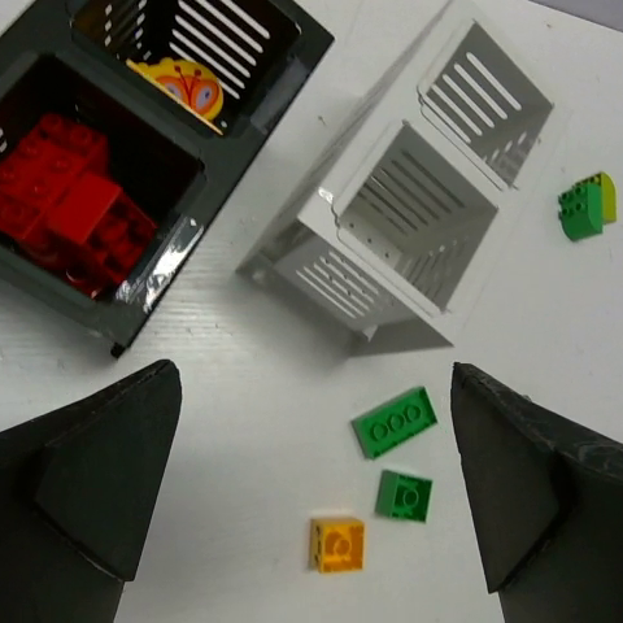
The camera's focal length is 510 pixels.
Is there more horizontal room between the red lego at (51, 197) and the left edge of the photo than between it and the right edge?
Answer:
no
Which side of the frame, left or right, holds the black container at (57, 61)?
Answer:
left
